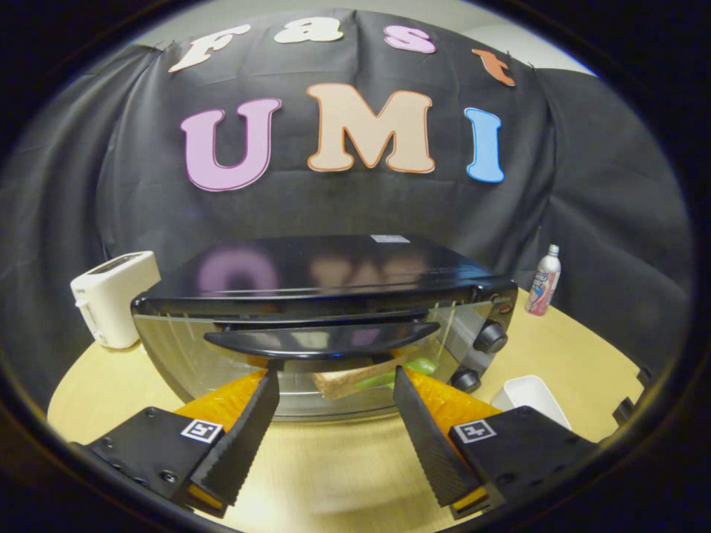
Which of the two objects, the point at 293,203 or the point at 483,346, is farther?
the point at 293,203

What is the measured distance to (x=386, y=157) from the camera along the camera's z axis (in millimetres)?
565

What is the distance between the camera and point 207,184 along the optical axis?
0.50 m

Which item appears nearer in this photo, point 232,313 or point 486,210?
point 232,313

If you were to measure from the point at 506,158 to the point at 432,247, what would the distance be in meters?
0.67

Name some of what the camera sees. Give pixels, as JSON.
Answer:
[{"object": "toaster oven", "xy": [324, 326]}]

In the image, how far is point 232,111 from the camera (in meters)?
0.44

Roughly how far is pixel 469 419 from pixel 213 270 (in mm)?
216

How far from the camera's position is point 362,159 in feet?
1.81

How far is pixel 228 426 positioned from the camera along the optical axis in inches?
2.54

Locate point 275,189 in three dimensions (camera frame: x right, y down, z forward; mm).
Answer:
(-192, -215, 540)

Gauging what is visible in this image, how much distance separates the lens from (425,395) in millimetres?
100

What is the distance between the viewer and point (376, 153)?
553 millimetres

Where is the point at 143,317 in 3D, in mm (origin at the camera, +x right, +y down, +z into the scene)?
(-147, 39, 117)

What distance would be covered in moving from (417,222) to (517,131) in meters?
0.61

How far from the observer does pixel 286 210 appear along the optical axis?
0.57m

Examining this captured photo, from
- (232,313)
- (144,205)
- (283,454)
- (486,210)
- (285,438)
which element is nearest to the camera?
(232,313)

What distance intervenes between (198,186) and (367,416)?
657 millimetres
